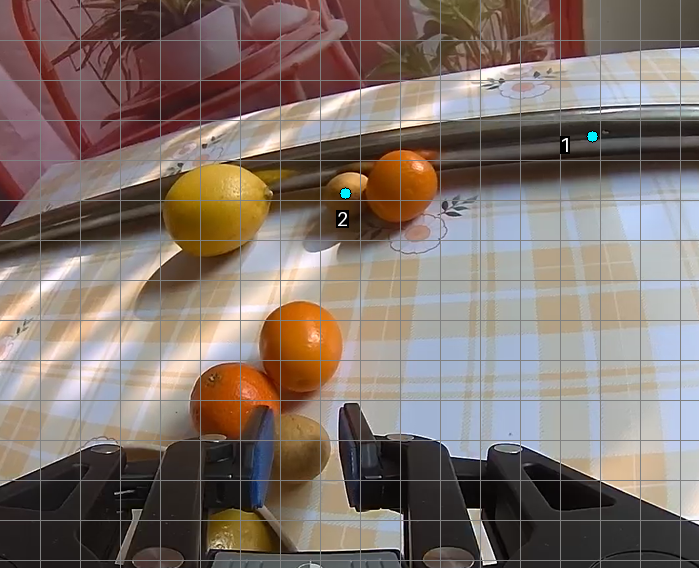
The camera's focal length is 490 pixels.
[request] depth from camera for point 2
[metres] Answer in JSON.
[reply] {"value_m": 0.261}
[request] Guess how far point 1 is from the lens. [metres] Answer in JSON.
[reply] {"value_m": 0.233}
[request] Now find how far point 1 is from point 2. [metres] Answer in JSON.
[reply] {"value_m": 0.139}
